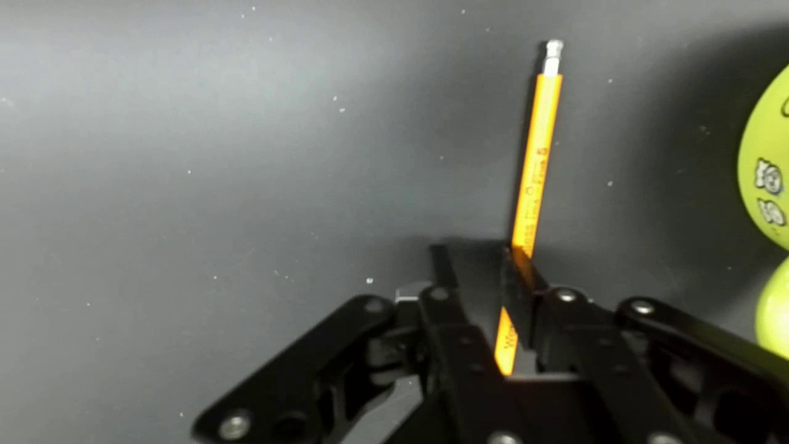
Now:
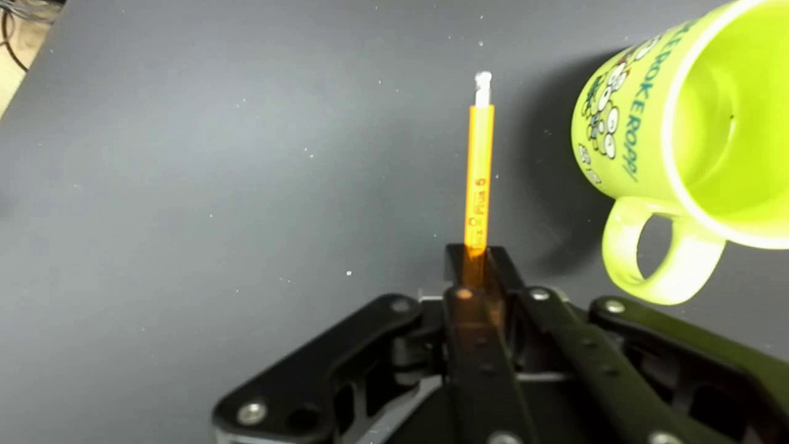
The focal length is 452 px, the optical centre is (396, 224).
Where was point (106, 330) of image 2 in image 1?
[45, 302]
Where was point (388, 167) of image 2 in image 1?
[450, 146]
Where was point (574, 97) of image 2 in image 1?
[763, 81]
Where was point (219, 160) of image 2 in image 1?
[208, 98]
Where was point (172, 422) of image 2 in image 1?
[122, 422]
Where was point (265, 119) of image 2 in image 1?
[282, 48]
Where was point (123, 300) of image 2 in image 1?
[68, 267]
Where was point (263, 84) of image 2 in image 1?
out of view
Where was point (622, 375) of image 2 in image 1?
on the gripper
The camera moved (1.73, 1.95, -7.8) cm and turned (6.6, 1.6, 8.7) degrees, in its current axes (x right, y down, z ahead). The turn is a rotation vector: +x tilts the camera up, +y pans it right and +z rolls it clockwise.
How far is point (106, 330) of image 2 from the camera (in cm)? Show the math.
In image 1: (45, 302)
Lens distortion: small
Corrected for the turn = (45, 302) rotated by (-6.6, -1.6, -8.7) degrees = (33, 416)
Shift in y = 416 − 330 = 86 px
Pixels from centre = 416 − 224 = 192 px
Depth = (focal length × move down − pixels from centre × move ahead) / shift = (452 × 1.95 − 192 × (-7.8)) / 86 = (881.4 − (-1497.6)) / 86 = 2379 / 86 = 27.7 cm
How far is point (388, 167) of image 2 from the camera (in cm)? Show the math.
In image 1: (450, 146)
Lens distortion: small
Corrected for the turn = (450, 146) rotated by (-6.6, -1.6, -8.7) degrees = (428, 193)
Shift in x = 428 − 388 = 40 px
Pixels from centre = 428 − 396 = 32 px
Depth = (focal length × move right − pixels from centre × move ahead) / shift = (452 × 1.73 − 32 × (-7.8)) / 40 = (781.96 − (-249.6)) / 40 = 1031.56 / 40 = 25.8 cm
